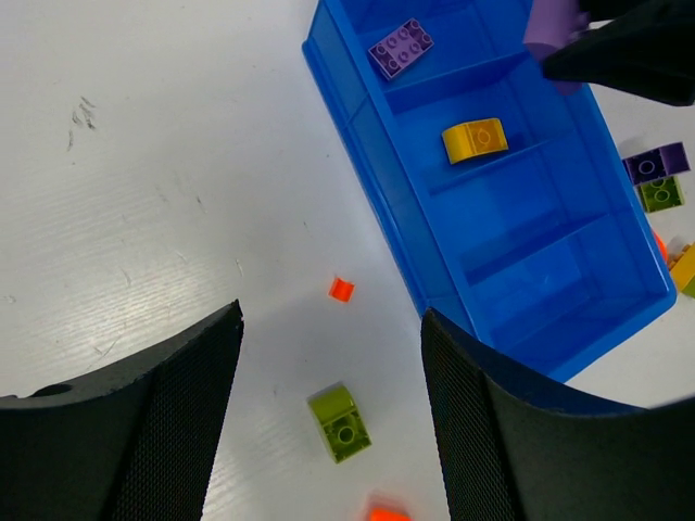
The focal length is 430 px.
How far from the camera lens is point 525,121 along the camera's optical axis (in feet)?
1.380

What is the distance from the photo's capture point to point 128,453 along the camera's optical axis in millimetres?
75

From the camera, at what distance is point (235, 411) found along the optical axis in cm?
32.3

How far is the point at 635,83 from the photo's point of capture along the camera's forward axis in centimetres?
23.3

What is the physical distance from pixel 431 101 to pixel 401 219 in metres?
0.137

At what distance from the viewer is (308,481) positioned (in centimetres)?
33.3

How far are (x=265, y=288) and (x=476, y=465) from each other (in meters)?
0.272

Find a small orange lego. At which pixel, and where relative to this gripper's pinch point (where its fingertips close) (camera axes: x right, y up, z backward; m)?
(340,288), offset (0.001, -0.003, -0.206)

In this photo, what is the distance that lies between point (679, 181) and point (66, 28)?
60.0 centimetres

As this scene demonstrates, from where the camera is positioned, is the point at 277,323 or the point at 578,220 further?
the point at 578,220

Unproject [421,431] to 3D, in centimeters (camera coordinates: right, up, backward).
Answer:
(6.6, -14.5, -36.6)

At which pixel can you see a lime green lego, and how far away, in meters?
(340, 421), 0.329 meters

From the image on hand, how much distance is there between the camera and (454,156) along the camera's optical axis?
15.41 inches

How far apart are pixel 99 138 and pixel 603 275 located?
1.505 ft

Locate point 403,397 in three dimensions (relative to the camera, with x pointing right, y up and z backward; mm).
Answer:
(49, -116, -365)

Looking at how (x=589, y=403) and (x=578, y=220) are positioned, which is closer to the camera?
(x=589, y=403)

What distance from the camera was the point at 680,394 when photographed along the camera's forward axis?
1.512 ft

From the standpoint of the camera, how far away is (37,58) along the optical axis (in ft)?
1.025

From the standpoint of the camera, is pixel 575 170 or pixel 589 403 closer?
pixel 589 403
